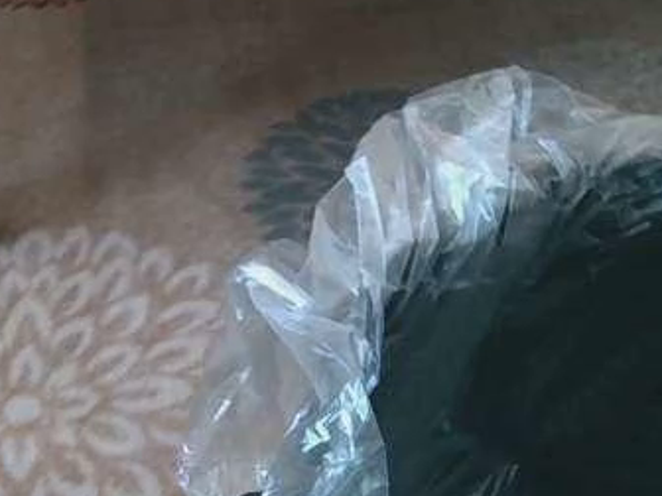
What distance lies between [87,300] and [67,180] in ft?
0.61

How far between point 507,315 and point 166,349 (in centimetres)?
51.1

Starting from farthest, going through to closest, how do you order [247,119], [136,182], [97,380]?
[247,119], [136,182], [97,380]

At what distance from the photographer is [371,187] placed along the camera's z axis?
0.637 ft

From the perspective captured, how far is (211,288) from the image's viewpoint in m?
0.74

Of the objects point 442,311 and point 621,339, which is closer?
point 442,311

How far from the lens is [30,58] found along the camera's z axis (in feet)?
3.35

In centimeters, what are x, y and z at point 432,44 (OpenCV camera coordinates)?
(13.4, -27.3, 110.4)

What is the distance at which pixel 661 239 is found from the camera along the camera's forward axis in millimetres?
221

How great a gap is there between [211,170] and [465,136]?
688 millimetres

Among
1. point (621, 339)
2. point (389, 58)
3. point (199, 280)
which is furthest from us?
point (389, 58)

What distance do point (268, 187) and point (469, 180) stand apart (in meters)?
0.67

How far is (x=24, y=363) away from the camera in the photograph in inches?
25.82

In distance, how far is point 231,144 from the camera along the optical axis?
2.986 feet

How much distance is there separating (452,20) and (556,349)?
99.8cm

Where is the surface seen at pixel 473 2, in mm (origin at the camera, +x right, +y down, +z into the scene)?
(204, -354, 1197)

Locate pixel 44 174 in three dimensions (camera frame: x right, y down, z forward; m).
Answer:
(-0.318, -0.082, 0.848)

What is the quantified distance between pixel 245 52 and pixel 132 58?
0.15 meters

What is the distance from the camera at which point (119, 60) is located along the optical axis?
103.0 centimetres

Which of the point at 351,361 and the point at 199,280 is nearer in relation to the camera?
the point at 351,361

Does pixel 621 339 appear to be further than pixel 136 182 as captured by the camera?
No

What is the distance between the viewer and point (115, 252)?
2.508ft

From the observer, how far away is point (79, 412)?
623 mm
